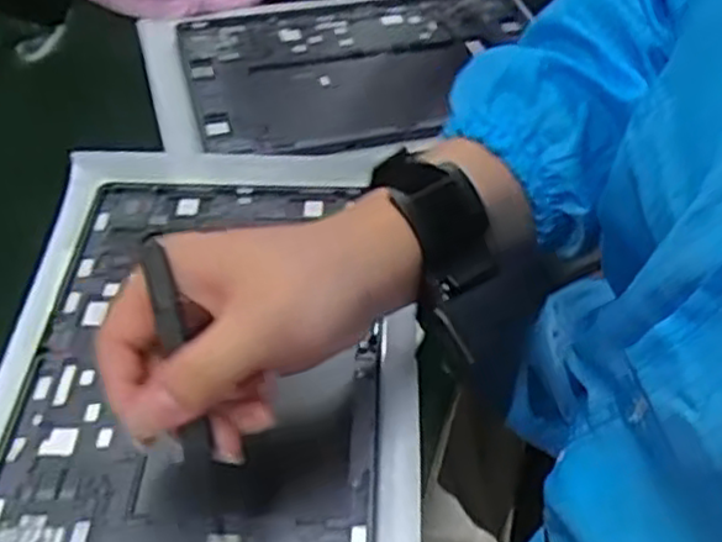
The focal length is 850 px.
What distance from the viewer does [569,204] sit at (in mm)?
389

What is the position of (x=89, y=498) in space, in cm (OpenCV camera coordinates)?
(-11.7, 9.9, 37.3)

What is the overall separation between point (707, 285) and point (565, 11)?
214 mm

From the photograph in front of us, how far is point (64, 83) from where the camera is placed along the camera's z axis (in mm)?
635

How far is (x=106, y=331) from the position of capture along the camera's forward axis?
1.058ft

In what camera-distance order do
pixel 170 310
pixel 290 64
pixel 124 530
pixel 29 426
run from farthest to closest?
pixel 290 64 > pixel 29 426 > pixel 124 530 > pixel 170 310

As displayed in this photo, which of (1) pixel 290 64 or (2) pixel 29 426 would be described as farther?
(1) pixel 290 64

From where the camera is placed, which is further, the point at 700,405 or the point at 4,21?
the point at 4,21

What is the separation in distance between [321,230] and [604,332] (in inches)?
4.74

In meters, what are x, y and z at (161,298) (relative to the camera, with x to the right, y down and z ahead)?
(-0.075, 0.011, 0.327)

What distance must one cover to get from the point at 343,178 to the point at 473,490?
0.244 m

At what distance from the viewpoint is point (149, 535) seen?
35.9 centimetres

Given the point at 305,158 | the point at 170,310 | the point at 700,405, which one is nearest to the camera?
the point at 700,405

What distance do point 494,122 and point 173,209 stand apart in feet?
0.698

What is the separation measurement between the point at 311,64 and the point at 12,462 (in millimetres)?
346

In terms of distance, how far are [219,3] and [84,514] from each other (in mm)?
429

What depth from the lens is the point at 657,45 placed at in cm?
38.7

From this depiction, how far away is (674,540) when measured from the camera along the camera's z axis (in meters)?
0.292

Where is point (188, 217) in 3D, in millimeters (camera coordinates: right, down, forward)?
(-100, -30, 505)

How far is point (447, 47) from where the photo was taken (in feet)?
2.056

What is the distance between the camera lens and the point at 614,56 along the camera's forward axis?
385mm

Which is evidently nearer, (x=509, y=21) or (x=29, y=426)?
(x=29, y=426)

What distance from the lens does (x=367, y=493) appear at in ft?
1.197
